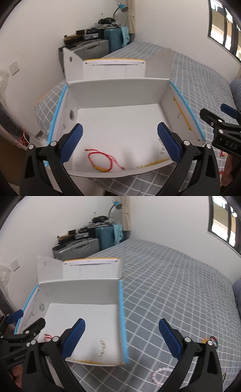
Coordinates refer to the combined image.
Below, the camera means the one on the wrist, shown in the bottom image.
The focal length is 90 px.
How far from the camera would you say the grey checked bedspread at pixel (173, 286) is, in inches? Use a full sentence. The camera is separated from the grey checked bedspread at pixel (173, 286) by 19.0 inches.
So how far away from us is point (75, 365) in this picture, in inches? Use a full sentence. The depth of point (75, 365) is 7.4 inches.
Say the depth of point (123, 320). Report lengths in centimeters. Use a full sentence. From where the picture was taken, point (123, 320) is about 18.5 centimeters away.
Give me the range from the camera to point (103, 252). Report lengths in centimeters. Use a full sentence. Relative to the camera, point (103, 252) sits at a depth of 80.5 centimeters.
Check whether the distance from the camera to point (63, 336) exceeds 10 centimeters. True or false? False
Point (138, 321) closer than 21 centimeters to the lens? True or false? False
